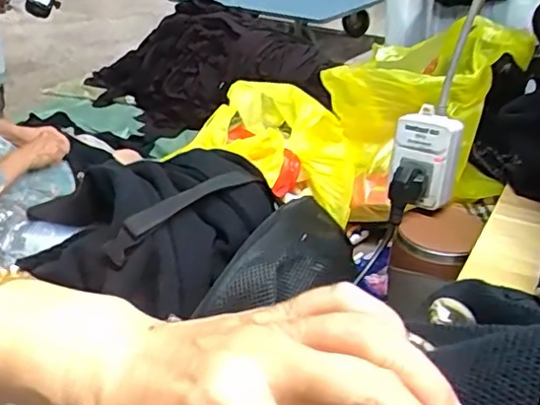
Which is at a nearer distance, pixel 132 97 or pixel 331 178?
pixel 331 178

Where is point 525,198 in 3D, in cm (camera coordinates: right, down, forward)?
(23.8, -0.4, 54.7)

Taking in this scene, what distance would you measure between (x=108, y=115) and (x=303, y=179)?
1891mm

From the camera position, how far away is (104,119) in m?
2.462

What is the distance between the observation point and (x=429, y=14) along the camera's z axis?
2.337 m

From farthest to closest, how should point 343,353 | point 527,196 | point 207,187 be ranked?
point 207,187 → point 527,196 → point 343,353

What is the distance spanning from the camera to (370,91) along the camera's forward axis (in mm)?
745

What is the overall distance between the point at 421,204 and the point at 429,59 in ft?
0.946

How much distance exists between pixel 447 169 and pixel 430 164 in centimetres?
1.8

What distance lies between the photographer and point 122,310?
25.1 cm

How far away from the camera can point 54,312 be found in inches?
10.07

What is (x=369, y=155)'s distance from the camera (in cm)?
76.3

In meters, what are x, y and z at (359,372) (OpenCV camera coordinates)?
(0.027, 0.052, 0.178)

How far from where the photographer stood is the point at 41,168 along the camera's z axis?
1275 mm

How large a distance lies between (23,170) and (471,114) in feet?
3.154

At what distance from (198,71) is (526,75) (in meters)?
1.723

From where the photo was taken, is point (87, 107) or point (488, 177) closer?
point (488, 177)

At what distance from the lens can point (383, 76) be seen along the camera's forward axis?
0.716 m

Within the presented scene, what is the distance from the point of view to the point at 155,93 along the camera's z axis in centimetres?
241.7

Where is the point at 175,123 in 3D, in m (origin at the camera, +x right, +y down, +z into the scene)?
(-0.376, -0.315, 2.338)

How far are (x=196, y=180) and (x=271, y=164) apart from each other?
123mm

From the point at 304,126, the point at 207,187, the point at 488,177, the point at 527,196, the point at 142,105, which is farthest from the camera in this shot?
the point at 142,105

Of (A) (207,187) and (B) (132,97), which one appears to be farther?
(B) (132,97)
